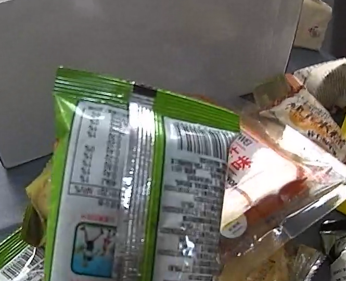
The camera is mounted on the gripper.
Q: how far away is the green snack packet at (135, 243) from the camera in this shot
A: Roughly 9.9 cm.
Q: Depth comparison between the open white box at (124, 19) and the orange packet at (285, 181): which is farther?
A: The open white box, by depth.
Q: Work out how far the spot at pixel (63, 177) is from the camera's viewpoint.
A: Estimated at 10.1 cm.
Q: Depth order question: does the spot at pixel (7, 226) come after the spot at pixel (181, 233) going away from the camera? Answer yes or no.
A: Yes.
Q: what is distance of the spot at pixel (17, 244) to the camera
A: Roughly 15.6 cm.
